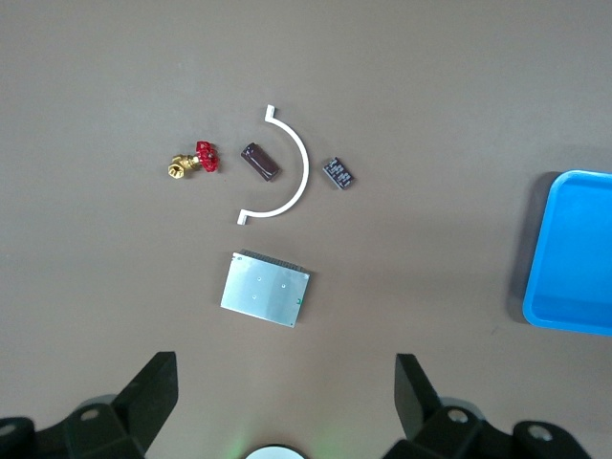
Tell me if the point at (0, 131) is beyond 30 cm from the camera. Yes or no? yes
Could you work out the distance between the point at (0, 131) and the point at (583, 229), in centimetres? 99.5 cm
For this image, determine the depth of the point at (564, 174). Use centimetres. 57.0 cm
Tell me the distance between the point at (179, 85) and the point at (163, 50). Use centimetres. 5.9 cm
30 cm — is the point at (163, 50) closer than that to the camera? Yes or no? no
